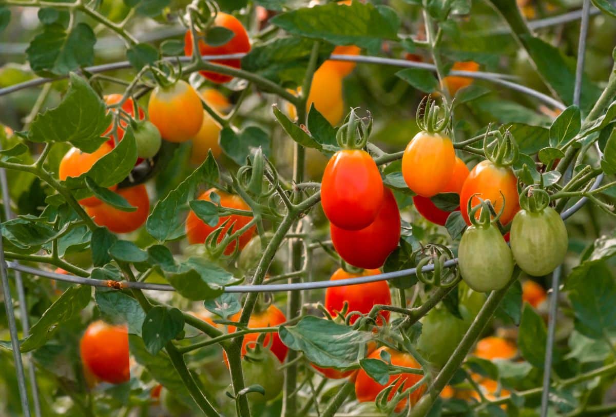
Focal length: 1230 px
real distance the unripe green tomato @ (538, 241) to the green calyx @ (354, 132)	11 cm.
real distance the red tomato with glossy skin @ (370, 237) to the green tomato leaf @ (325, 342)	7 cm.
real distance the spot at pixel (479, 233) to the spot at pixel (273, 53)	30 cm.
real distance the spot at pixel (473, 247) to the spot at pixel (278, 53)	30 cm.
the green tomato leaf @ (325, 342) range from camera	66 cm.
depth at the unripe green tomato @ (538, 241)	64 cm.
the green calyx @ (354, 132) depth (from camera)	66 cm.
